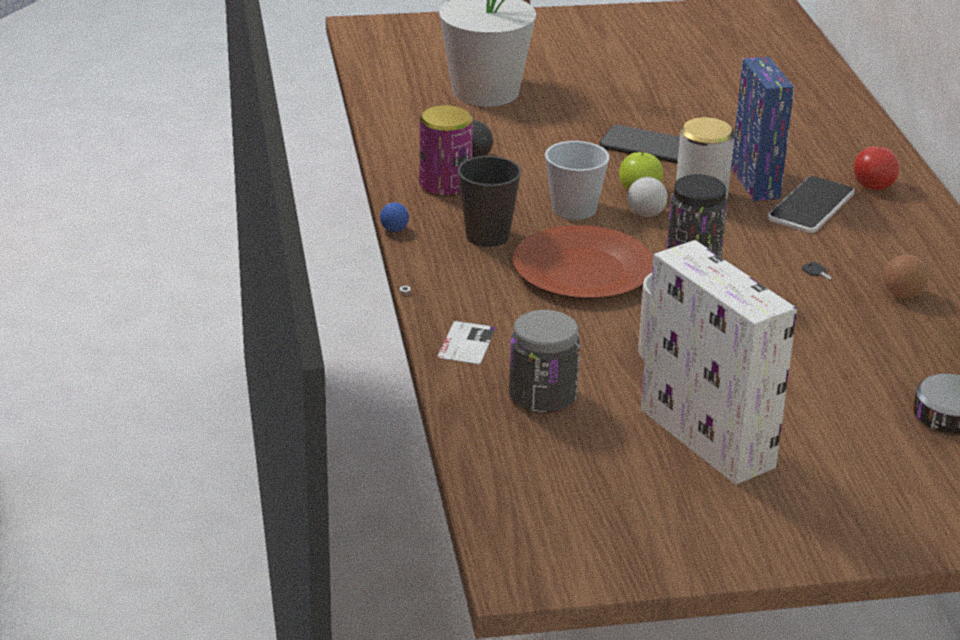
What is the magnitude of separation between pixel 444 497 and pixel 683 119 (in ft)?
3.307

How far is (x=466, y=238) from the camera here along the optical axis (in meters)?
2.548

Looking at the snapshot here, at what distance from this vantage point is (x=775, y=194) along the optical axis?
8.720 feet

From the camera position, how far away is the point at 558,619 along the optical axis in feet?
6.284

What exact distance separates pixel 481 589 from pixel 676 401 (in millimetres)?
358

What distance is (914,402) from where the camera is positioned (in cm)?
221.2

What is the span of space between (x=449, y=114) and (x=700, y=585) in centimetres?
91.9

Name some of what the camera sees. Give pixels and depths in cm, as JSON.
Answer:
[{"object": "ball", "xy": [906, 276], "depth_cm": 240.5}, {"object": "can", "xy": [443, 148], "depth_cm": 260.2}]

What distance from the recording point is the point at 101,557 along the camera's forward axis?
9.901 feet

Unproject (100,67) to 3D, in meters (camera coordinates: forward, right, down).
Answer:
(4.590, -0.928, -0.618)

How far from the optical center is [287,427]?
2.047 meters

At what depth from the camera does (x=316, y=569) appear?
1815 millimetres

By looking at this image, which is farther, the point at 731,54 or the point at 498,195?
the point at 731,54

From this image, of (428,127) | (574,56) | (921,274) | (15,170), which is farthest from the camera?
(15,170)

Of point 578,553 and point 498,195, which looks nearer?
point 578,553

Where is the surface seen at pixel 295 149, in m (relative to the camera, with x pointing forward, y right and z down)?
(4.244, -0.417, -0.386)

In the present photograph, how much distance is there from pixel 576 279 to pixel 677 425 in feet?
1.181

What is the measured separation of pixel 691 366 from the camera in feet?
6.888
